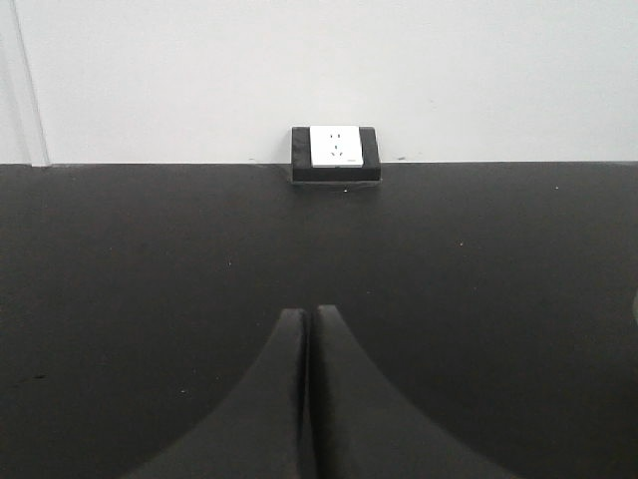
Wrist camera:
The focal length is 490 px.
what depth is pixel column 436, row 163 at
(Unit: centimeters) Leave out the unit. 89.9
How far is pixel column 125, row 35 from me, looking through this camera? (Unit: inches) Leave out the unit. 30.5
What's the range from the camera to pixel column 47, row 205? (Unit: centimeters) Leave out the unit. 71.1
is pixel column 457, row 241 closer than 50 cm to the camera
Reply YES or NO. NO
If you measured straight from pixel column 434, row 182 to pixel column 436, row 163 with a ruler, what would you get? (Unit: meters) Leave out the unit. 0.095
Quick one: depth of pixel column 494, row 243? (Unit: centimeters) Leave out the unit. 63.2
